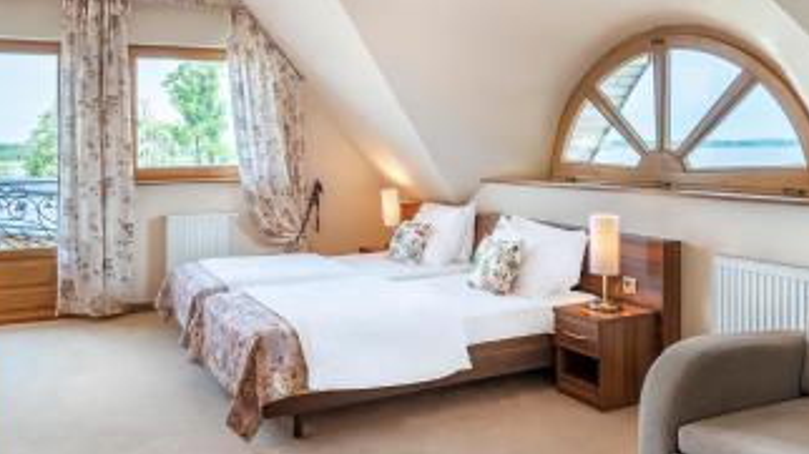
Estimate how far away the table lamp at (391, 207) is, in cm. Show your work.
Endpoints: (389, 187), (391, 228)
Actual span ≈ 34.9 cm
Span in pixels = sqrt((391 - 389)^2 + (228 - 187)^2) = 41 px
Focal length ≈ 700 px
Distance from the camera = focal length * actual span / span in pixels = 700 * 34.9 / 41 = 595.9 cm
